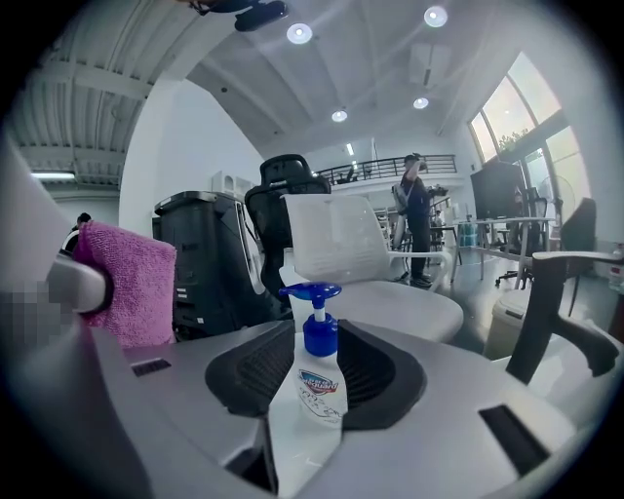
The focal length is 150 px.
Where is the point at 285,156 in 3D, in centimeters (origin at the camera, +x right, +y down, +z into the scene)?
(-14.9, -50.1, 71.7)

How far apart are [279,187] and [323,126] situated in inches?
243.57

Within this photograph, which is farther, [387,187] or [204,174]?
[387,187]

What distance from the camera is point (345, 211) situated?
695 mm

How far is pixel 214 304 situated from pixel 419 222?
2142mm

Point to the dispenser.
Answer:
[314,394]

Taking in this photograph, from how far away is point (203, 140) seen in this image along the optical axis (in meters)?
1.74

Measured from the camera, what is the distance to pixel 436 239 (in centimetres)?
254.3

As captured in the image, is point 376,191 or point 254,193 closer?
point 254,193

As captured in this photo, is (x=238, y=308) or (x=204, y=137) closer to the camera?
(x=238, y=308)

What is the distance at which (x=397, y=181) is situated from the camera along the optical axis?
4738 millimetres

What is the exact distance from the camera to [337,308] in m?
0.46

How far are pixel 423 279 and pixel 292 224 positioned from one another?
187.7 cm

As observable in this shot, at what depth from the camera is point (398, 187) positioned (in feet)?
5.64

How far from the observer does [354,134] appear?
4.86 meters

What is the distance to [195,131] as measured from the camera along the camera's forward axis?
156.1 centimetres

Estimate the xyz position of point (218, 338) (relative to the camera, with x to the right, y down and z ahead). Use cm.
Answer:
(-4.8, 4.6, 6.1)

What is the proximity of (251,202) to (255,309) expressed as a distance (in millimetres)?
805
